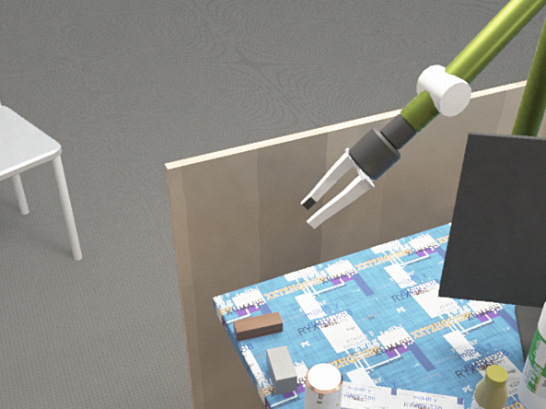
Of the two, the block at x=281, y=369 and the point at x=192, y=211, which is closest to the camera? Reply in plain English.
In this photo, of the block at x=281, y=369 and the point at x=192, y=211, the one closer to the camera is the block at x=281, y=369.
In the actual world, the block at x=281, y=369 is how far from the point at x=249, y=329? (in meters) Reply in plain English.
Taking depth into account, the block at x=281, y=369 and the point at x=249, y=329 are 0.113 m apart.
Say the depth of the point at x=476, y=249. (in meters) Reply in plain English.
In camera coordinates, the point at x=476, y=249 has a depth of 1.071 m.
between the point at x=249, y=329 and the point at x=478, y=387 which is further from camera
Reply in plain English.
Out of the point at x=249, y=329 and the point at x=478, y=387, the one further from the camera is the point at x=249, y=329.
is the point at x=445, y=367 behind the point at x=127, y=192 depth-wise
no
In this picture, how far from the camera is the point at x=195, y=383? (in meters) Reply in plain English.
The camera sees the point at x=195, y=383 at a depth of 1.683 m.
